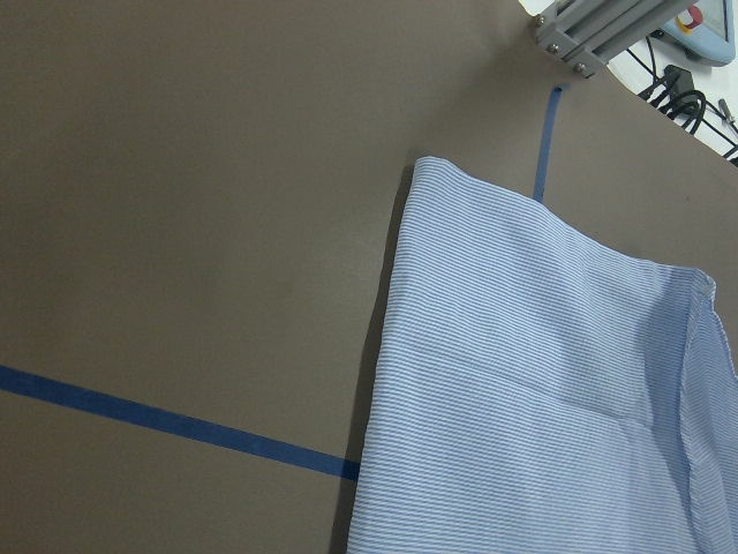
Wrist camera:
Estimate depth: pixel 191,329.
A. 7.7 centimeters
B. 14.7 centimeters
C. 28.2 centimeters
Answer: C
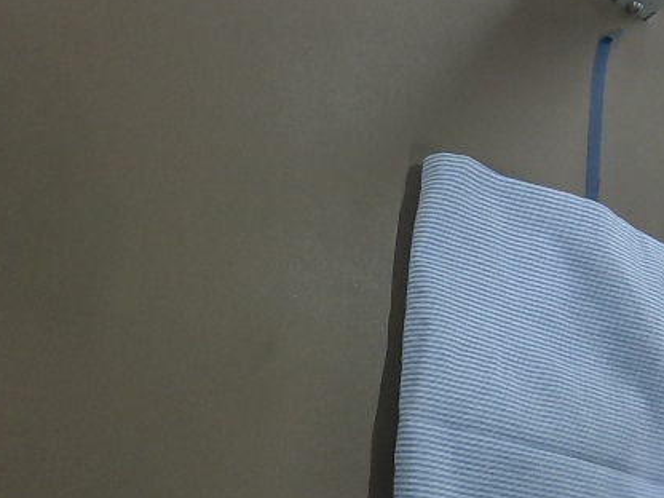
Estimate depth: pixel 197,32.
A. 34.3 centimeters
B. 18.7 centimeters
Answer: A
